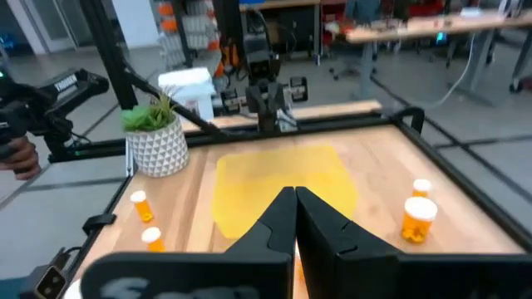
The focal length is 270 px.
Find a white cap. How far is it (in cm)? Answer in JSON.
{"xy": [420, 207], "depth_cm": 41.5}
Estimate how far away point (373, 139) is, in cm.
72.2
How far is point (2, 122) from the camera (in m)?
0.562
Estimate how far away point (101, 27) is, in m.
0.598
